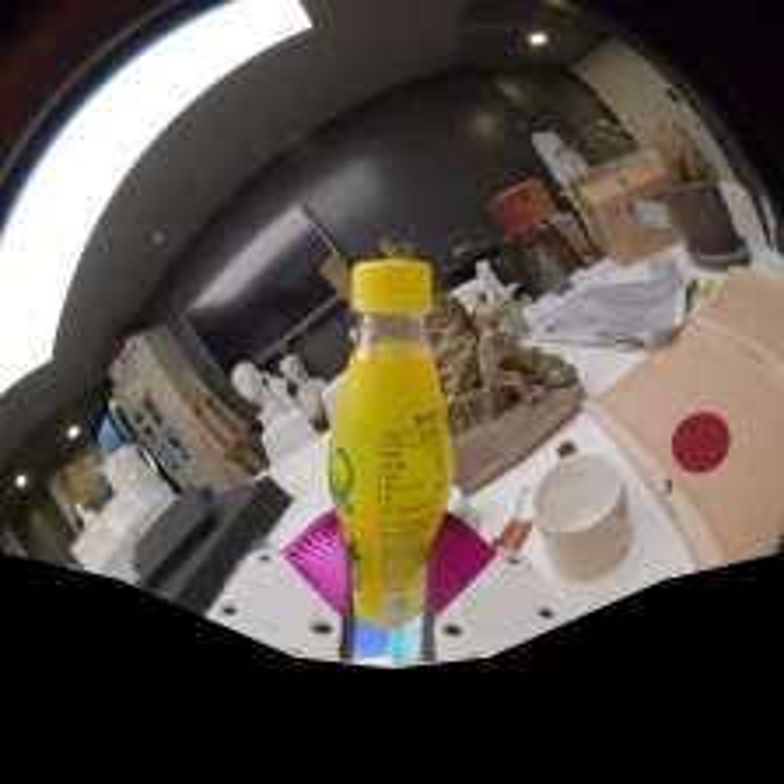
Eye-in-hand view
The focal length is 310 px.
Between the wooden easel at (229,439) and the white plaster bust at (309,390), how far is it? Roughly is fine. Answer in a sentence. The segment joining the white plaster bust at (309,390) and the wooden easel at (229,439) has a length of 91 cm.
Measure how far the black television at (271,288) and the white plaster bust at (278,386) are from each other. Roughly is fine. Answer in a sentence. The segment joining the black television at (271,288) and the white plaster bust at (278,386) has a length of 81 cm.
